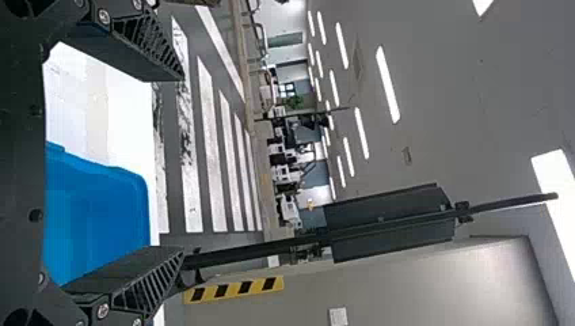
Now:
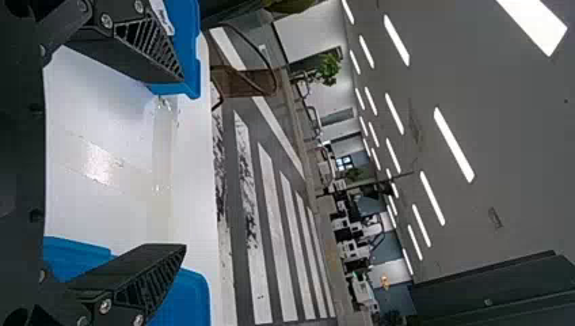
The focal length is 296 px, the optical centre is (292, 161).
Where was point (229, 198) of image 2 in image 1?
[164, 113]
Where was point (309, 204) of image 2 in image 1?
[247, 127]
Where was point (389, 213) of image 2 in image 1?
[323, 144]
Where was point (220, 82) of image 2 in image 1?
out of view
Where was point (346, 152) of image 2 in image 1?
[290, 79]
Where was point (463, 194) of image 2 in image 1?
[387, 133]
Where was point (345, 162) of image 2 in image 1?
[287, 89]
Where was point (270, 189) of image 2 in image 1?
[208, 108]
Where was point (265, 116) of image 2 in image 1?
[207, 27]
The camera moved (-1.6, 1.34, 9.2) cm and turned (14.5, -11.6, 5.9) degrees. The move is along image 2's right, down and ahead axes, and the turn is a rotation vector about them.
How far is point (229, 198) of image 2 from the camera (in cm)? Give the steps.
In image 1: (164, 113)
Lens distortion: small
Corrected for the turn = (164, 113) rotated by (-14.5, 11.6, -5.9) degrees = (231, 199)
Parallax in x = 231 - 229 = 2 px, too small to triangulate
Depth ≈ 261.9 cm
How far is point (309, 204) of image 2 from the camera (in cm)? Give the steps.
In image 1: (247, 127)
Lens distortion: small
Corrected for the turn = (247, 127) rotated by (-14.5, 11.6, -5.9) degrees = (308, 204)
Parallax in x = 308 - 309 = -1 px, too small to triangulate
Depth ≈ 682.7 cm
